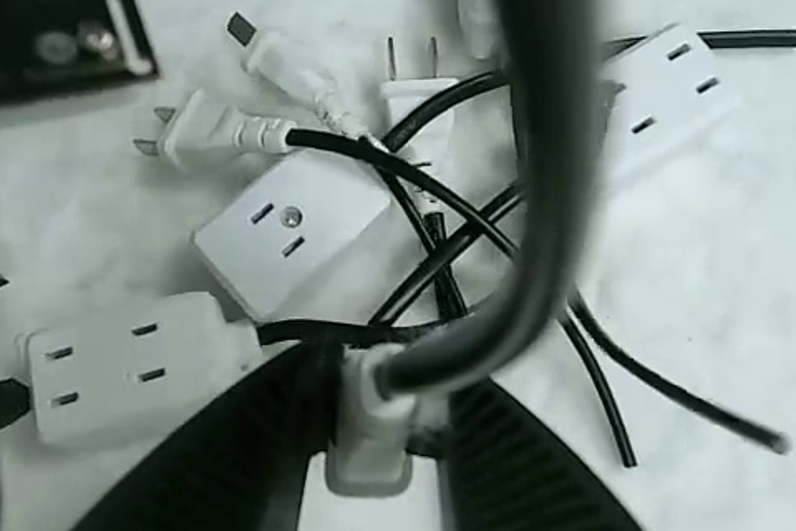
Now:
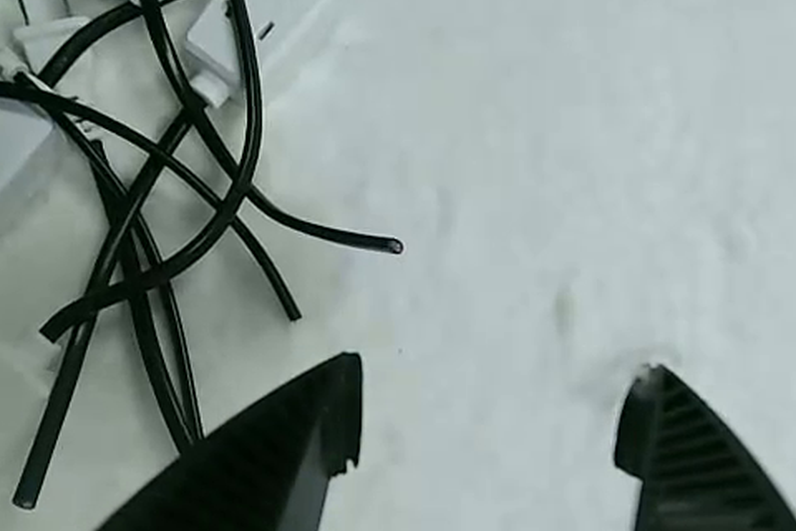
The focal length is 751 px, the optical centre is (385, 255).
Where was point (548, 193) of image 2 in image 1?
out of view
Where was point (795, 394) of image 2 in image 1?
out of view
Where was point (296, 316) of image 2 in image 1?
[630, 462]
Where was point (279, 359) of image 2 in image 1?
hidden
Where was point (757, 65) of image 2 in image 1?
out of view
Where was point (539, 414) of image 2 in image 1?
out of view
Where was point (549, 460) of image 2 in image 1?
out of view
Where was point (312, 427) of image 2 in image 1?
on the gripper
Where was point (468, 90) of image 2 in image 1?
out of view
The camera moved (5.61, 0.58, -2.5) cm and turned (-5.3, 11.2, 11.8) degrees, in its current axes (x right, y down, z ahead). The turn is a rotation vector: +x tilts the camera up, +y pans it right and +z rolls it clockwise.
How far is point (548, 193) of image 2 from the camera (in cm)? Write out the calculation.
In image 1: out of view, so can't triangulate
Depth ≈ 23.7 cm
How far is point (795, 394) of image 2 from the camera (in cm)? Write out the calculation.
In image 1: out of view, so can't triangulate
Depth ≈ 22.9 cm
